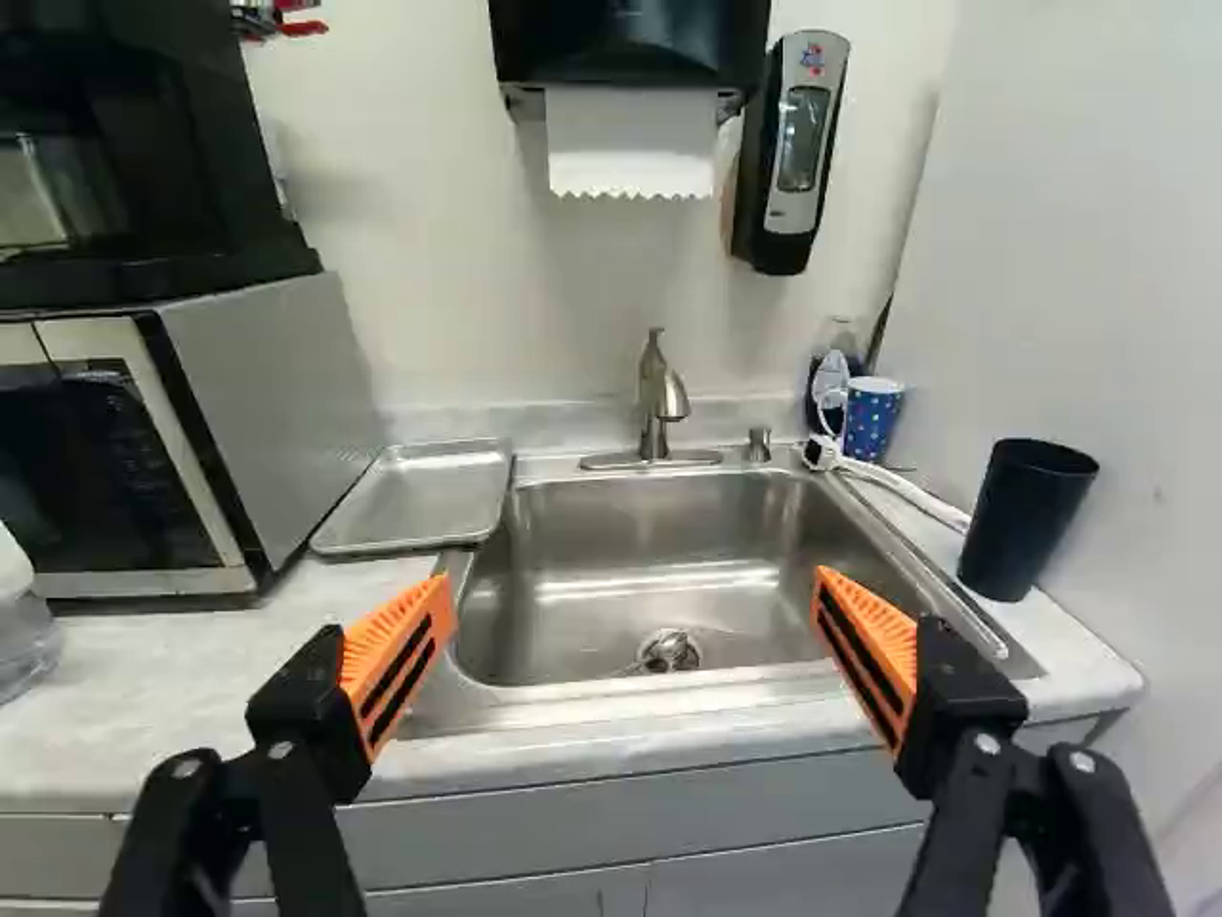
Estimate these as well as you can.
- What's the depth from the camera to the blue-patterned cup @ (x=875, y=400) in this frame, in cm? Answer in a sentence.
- The blue-patterned cup @ (x=875, y=400) sits about 73.6 centimeters away.
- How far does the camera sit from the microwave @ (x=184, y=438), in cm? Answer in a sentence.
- It's about 41.1 centimeters away.
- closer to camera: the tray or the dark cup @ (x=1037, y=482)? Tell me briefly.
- Should be the dark cup.
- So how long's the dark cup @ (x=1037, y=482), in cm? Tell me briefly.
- 18.0 centimeters.
